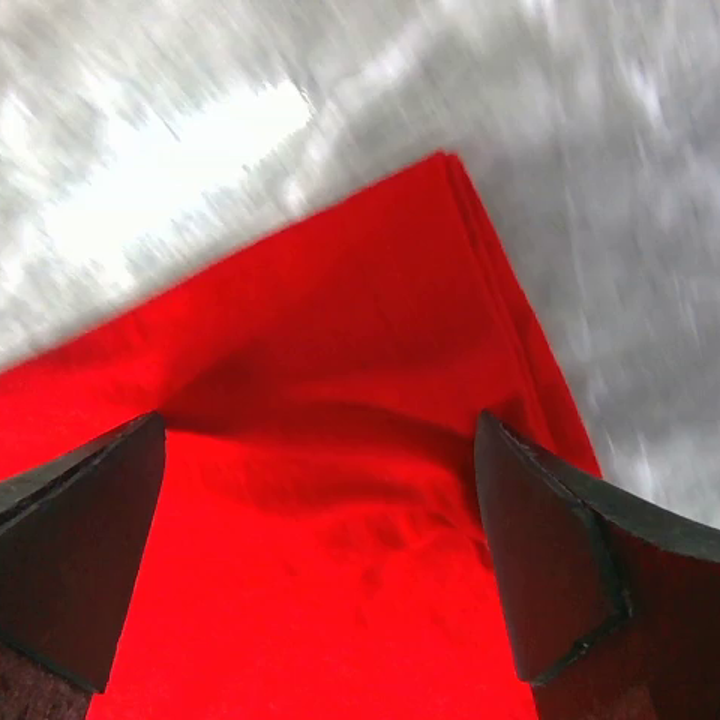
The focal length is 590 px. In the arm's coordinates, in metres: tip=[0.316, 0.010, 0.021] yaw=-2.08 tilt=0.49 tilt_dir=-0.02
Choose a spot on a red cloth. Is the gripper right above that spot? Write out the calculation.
Red cloth: pixel (320, 371)
Spot straight below the gripper: (321, 419)
Error right in the image ≈ -0.001 m
Error up in the image ≈ 0.013 m
Image right, in the arm's axes = (cos(yaw), sin(yaw)) = (cos(-2.08), sin(-2.08)) = (-0.487, -0.873)
Image up, in the arm's axes = (-sin(yaw), cos(yaw)) = (0.873, -0.487)
Move = error right × image right + error up × image up = -0.001 × (-0.487, -0.873) + 0.013 × (0.873, -0.487) = (0.012, -0.005) m
Goal = tip + move = (0.316, 0.010) + (0.012, -0.005) = (0.328, 0.005) m
Distance to move = √(0.012² + (-0.005)²) = 0.013 m
Lined up (within 0.02 m)? 0.013 < 0.02, so yes
